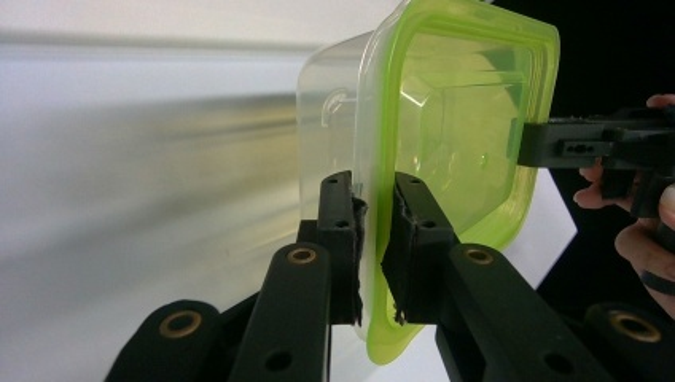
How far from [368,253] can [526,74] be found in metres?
0.147

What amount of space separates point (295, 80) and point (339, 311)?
0.621 ft

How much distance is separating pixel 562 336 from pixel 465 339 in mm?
19

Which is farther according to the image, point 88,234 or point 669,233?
point 669,233

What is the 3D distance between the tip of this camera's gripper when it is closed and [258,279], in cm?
8.5

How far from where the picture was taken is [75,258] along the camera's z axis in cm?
13.1

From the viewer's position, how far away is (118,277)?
13.7cm

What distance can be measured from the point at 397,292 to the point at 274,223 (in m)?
0.112

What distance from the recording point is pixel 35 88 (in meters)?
0.143

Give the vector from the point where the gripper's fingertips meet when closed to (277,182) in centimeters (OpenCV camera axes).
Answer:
(-4.4, -1.1, 8.6)

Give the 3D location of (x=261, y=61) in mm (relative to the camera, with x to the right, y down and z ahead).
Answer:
(-48, -84, 223)

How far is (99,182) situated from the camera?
145mm

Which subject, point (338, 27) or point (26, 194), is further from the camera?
point (338, 27)

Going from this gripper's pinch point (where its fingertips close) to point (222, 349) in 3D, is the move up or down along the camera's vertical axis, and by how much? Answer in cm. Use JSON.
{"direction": "down", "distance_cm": 2.0}

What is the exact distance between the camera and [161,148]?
16.5 centimetres

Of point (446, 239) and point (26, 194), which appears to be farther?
point (26, 194)

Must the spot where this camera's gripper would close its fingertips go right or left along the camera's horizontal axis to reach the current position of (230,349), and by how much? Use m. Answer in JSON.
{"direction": "left", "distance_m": 0.029}

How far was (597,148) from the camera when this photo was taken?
0.175 meters

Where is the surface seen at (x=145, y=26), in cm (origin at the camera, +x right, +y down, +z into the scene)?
(-9.4, -8.1, 16.8)

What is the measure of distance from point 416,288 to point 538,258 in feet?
1.103

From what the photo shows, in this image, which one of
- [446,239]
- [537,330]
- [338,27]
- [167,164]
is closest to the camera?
[537,330]

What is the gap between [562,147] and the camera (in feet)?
0.583

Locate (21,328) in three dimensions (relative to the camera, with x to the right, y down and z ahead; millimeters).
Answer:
(-106, 47, 116)

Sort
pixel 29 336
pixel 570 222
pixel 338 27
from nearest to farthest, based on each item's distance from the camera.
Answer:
pixel 29 336 < pixel 338 27 < pixel 570 222

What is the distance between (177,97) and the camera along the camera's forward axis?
7.07 inches

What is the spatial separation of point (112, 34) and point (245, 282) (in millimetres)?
131

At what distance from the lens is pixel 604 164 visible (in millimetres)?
180
